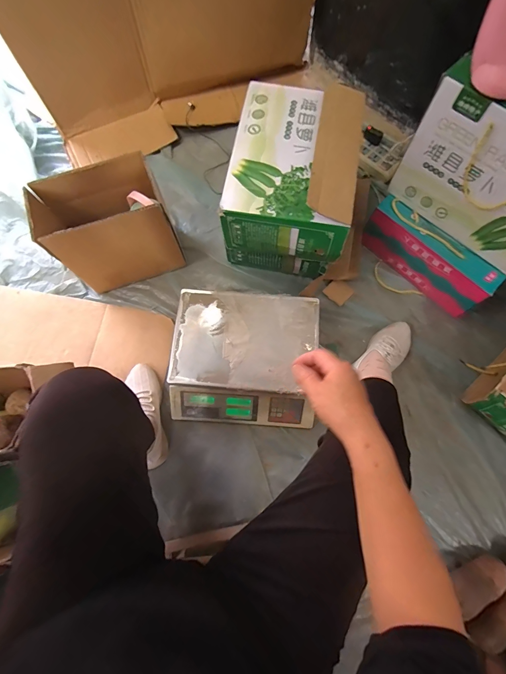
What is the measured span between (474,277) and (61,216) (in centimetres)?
100.2

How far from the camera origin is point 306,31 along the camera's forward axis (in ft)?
3.30

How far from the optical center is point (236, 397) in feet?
2.37

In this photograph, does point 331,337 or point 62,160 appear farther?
point 62,160

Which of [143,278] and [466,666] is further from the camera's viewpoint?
[143,278]

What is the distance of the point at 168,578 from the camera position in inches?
14.73

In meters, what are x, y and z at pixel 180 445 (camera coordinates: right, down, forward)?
(-0.172, 0.258, 0.743)

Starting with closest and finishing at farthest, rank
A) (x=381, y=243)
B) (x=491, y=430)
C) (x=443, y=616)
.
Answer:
(x=443, y=616) < (x=491, y=430) < (x=381, y=243)

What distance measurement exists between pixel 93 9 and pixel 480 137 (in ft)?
3.28

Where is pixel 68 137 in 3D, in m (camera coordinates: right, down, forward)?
(-0.600, -0.646, 1.040)

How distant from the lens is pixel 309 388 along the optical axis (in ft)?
1.22

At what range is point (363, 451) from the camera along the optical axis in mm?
316

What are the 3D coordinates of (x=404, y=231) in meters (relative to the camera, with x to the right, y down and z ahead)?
(0.377, -0.261, 0.794)

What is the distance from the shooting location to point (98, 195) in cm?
75.7

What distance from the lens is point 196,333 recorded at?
2.422 feet

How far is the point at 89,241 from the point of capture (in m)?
0.70

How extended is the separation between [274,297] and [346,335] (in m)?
0.22

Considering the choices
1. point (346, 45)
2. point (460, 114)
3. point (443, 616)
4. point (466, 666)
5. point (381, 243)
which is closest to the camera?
point (466, 666)

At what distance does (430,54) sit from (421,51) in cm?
2.6

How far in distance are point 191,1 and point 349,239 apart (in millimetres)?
820

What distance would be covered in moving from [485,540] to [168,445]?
750 millimetres

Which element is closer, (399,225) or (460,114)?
(460,114)

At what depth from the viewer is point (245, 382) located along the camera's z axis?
0.70 meters
